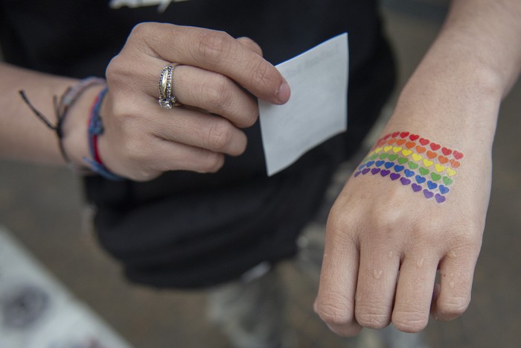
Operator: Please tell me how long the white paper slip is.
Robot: 0.085 m.
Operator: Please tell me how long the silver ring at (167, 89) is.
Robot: 0.020 m.
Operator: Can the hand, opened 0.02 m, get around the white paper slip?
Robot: No.
